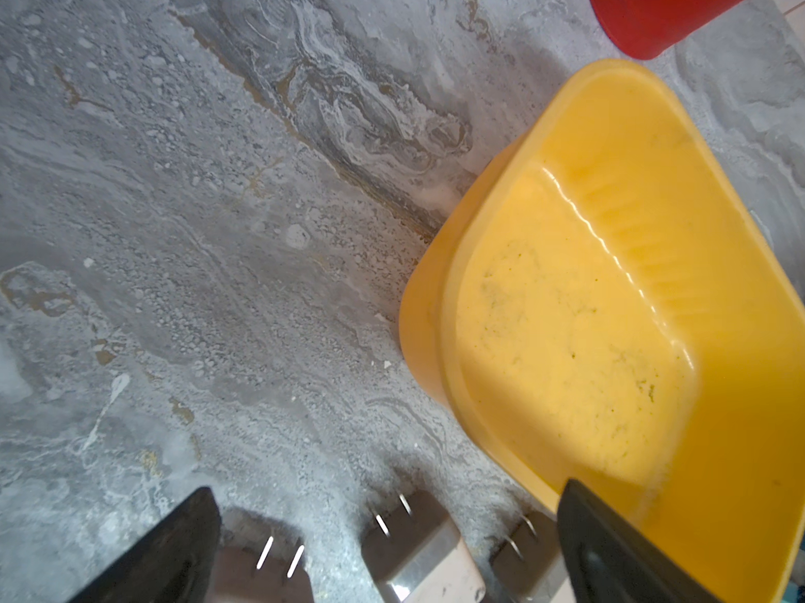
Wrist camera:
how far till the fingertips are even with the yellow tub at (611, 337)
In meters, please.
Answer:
0.122
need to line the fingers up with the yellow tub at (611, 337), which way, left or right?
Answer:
right
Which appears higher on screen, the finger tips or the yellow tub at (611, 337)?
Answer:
the yellow tub at (611, 337)
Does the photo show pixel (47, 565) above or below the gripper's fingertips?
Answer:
below
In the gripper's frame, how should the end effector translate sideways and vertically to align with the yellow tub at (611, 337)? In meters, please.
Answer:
0.140 to the right, then 0.029 down
